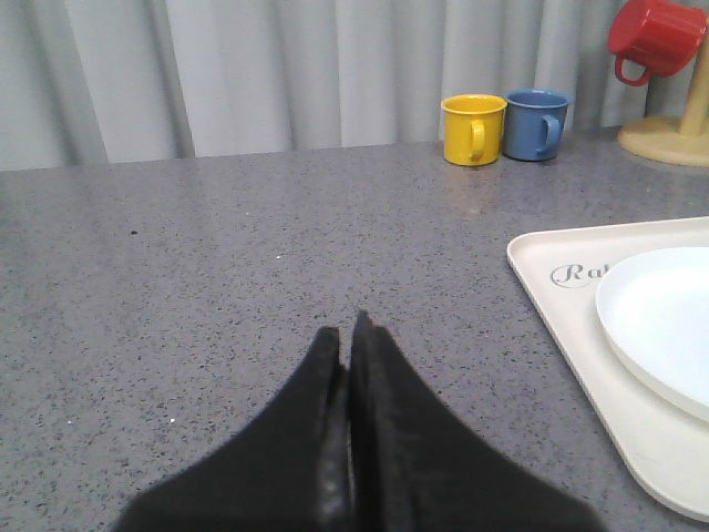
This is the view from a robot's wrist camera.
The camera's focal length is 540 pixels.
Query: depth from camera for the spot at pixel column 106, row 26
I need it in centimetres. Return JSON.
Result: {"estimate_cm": 64.9}
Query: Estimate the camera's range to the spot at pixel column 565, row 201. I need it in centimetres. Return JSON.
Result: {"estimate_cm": 55.5}
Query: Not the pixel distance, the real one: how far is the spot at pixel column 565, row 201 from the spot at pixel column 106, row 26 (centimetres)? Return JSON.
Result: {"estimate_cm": 55.9}
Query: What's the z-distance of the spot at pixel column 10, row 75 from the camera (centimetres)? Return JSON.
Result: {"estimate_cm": 66.8}
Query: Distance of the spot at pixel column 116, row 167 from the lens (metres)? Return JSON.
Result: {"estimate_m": 0.719}
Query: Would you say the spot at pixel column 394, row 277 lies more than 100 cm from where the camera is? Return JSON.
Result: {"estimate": false}
